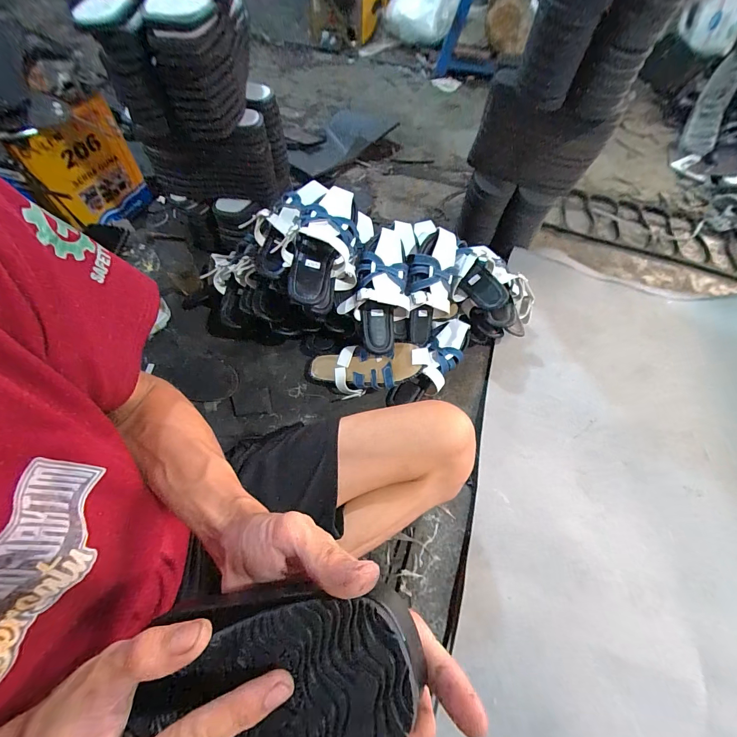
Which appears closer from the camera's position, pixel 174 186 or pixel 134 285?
pixel 134 285

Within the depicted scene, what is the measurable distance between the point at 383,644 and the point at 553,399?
0.687m

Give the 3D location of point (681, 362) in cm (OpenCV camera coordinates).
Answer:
(70.3, -1.2, 77.2)

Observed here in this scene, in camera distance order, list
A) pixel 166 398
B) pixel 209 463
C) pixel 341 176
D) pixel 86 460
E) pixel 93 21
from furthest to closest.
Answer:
1. pixel 341 176
2. pixel 93 21
3. pixel 166 398
4. pixel 209 463
5. pixel 86 460

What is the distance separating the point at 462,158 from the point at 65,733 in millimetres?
1346

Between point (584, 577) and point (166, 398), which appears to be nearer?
point (166, 398)

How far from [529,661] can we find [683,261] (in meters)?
1.052

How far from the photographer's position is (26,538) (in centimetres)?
20.7

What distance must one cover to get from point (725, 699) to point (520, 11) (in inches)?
66.92

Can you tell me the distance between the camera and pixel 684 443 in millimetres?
692

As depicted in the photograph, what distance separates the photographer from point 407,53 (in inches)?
53.93

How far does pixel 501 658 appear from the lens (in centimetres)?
49.0

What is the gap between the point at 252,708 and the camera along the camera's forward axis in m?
0.169

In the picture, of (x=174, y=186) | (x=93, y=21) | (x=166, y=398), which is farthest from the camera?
(x=174, y=186)

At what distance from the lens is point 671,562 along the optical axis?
588mm

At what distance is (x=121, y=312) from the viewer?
0.299 meters

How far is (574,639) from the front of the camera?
514mm

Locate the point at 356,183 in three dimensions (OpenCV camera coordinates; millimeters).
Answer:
(-38, -571, 1063)

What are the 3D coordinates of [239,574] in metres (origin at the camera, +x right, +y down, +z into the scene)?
(-0.085, 0.137, 0.228)

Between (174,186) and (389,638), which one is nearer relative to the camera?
(389,638)

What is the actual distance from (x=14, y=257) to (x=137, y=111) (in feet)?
1.863

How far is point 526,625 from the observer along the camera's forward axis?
1.672 ft

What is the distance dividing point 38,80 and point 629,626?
57.69 inches
